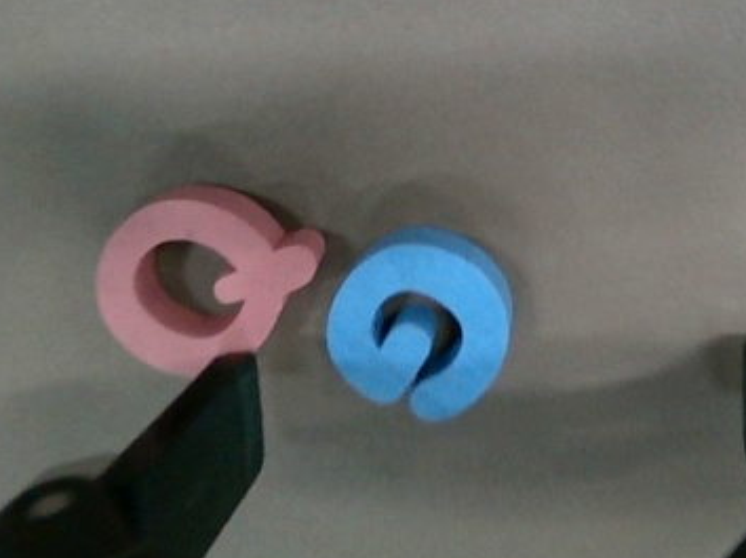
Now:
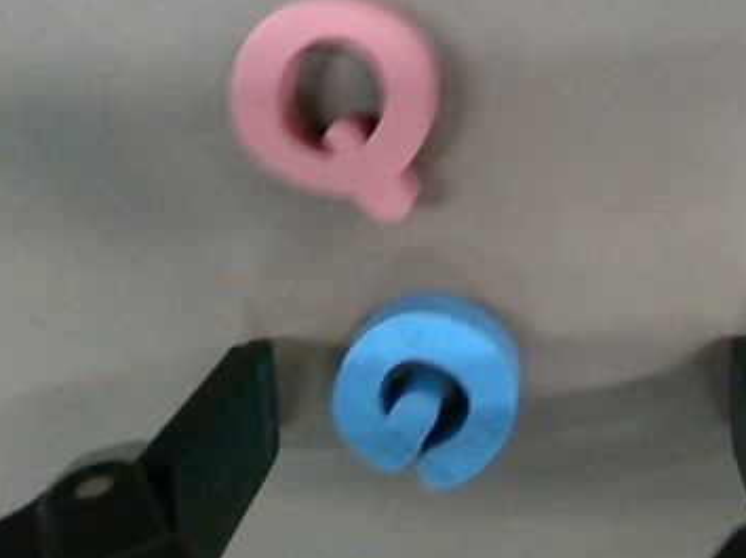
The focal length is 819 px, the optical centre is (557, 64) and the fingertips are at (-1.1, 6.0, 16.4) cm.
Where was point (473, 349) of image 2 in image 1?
[466, 281]
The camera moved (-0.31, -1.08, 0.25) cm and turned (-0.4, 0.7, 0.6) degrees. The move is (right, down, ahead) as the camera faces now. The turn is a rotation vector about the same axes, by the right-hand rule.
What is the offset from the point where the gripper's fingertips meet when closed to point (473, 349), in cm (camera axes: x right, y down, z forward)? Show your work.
In image 1: (466, 281)
Lens distortion: small
Without the rotation = (466, 281) rotated by (0.4, -0.7, -0.6) degrees = (458, 276)
Parallax in y = 276 − 349 = -73 px
Pixels from centre = 276 − 64 = 212 px
Depth = (focal length × move down − pixels from centre × move ahead) / parallax = (819 × (-1.08) − 212 × 0.25) / (-73) = (-884.52 − 53) / (-73) = -937.52 / (-73) = 12.8 cm
Right of the camera = (x − centre x) × depth / focal length = (473 − 557) × 12.8 / 819 = -1.3 cm
Down from the camera = (y − centre y) × depth / focal length = (349 − 64) × 12.8 / 819 = 4.5 cm
Offset = (right, down, depth) − fingertips = (-1.3, 4.5, 12.8) − (-1.1, 6.0, 16.4) = (-0.2, -1.5, -3.6) cm
Between the fingers? no
